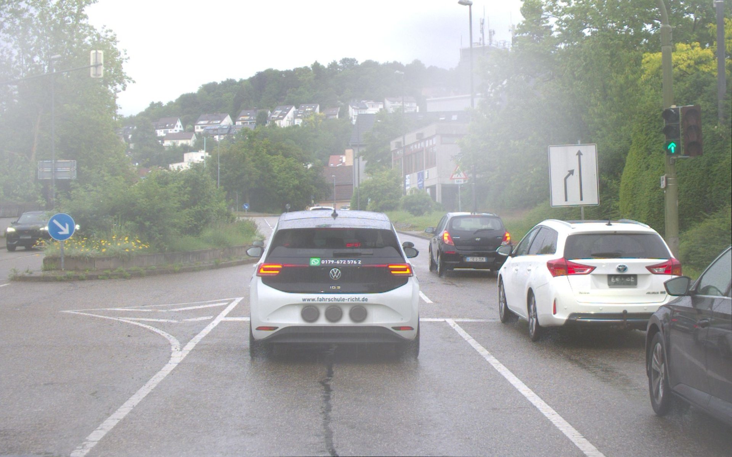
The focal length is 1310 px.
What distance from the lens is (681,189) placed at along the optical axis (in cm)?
2213

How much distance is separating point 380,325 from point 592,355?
290cm

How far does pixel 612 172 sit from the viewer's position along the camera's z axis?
110ft

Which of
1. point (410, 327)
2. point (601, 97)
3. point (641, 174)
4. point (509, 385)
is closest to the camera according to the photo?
point (509, 385)

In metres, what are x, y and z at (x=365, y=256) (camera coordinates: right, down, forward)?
(0.02, 0.32, 12.78)

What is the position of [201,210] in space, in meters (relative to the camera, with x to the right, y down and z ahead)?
(-3.88, -0.32, 31.28)

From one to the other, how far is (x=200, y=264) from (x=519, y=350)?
56.9 feet

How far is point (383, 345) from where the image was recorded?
12.7m

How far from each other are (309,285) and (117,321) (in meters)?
6.02

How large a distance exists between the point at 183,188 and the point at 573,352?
17735 mm

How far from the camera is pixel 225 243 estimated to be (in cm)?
3397

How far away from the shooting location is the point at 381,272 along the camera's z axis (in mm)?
12818

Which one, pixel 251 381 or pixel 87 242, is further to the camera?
pixel 87 242

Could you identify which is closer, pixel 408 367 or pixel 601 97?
pixel 408 367

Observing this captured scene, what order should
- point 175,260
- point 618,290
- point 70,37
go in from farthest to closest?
point 70,37 > point 175,260 > point 618,290

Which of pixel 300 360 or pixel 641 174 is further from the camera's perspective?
pixel 641 174

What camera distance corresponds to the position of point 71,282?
26597 mm

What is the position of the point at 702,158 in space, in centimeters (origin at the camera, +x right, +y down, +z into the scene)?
(566, -109, 2181)

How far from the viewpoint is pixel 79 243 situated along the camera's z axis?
93.8 feet

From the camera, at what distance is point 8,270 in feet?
104

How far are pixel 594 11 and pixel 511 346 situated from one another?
125 ft

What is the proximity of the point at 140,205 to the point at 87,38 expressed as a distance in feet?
168

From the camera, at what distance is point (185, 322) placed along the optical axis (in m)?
18.0
